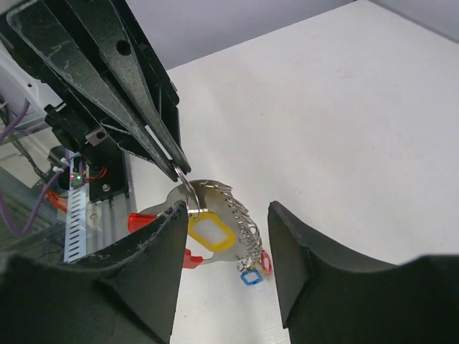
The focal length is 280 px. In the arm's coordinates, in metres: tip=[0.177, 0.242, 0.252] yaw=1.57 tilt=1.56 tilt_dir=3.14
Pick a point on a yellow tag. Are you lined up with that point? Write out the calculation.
Yellow tag: at (208, 229)
Spot straight below the gripper: (267, 312)
Error right in the image ~ -0.024 m
Error up in the image ~ 0.014 m
Image right, in the arm's axes = (cos(yaw), sin(yaw)) = (cos(1.57), sin(1.57)) = (0.001, 1.000)
Image up, in the arm's axes = (-sin(yaw), cos(yaw)) = (-1.000, 0.001)
Move = error right * image right + error up * image up = -0.024 * (0.001, 1.000) + 0.014 * (-1.000, 0.001) = (-0.014, -0.024) m
Goal = tip + move = (0.177, 0.242) + (-0.014, -0.024) = (0.163, 0.218) m
Length of the move = sqrt((-0.014)**2 + (-0.024)**2) = 0.028 m
Lined up (within 0.02 m)? 0.028 >= 0.02, so no
